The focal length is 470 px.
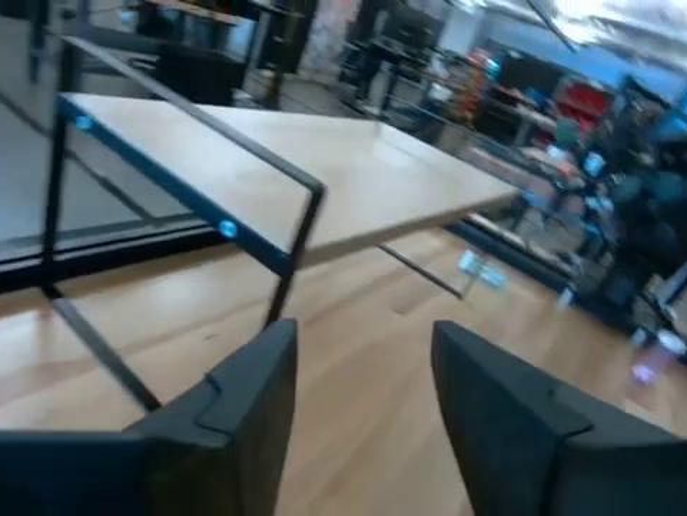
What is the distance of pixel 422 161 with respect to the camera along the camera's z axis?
463mm

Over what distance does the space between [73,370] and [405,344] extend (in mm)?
281

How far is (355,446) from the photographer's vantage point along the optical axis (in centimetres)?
31.6

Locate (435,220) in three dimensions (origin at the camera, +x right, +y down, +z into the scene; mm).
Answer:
(65, -27, 328)

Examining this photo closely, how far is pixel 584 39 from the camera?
322.0 cm

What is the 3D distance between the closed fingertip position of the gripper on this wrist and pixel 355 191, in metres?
0.205

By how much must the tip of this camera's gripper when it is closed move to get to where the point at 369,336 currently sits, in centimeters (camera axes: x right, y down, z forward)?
(1.8, 5.4, 32.9)

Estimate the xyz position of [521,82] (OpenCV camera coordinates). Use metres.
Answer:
(1.288, -1.269, 3.385)

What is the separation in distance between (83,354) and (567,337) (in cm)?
54.3

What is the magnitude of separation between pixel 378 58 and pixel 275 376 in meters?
4.173

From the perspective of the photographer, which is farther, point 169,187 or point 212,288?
point 212,288

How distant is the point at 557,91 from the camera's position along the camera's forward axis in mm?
3293

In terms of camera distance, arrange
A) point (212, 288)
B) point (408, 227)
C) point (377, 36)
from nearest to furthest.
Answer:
point (408, 227) < point (212, 288) < point (377, 36)

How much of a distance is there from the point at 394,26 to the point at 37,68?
9.100 ft

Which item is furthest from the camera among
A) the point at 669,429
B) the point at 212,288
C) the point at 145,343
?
the point at 669,429

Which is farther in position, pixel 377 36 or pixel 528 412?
pixel 377 36

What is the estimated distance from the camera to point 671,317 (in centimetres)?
66.1

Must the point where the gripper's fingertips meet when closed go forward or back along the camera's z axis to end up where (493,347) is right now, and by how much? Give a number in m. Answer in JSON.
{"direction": "back", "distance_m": 0.020}

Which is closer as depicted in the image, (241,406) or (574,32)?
(241,406)

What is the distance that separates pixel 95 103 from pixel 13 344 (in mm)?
161

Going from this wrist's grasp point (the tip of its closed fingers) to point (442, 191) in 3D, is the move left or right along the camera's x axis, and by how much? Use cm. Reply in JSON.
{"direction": "right", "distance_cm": 7.5}

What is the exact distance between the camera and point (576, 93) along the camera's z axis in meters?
3.137

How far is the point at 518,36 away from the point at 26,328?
3.819 m

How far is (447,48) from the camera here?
143.13 inches

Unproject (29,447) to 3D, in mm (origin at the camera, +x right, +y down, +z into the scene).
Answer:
(-23, 14, 33)

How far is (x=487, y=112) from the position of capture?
3532 mm

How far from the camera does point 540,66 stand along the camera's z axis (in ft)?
10.827
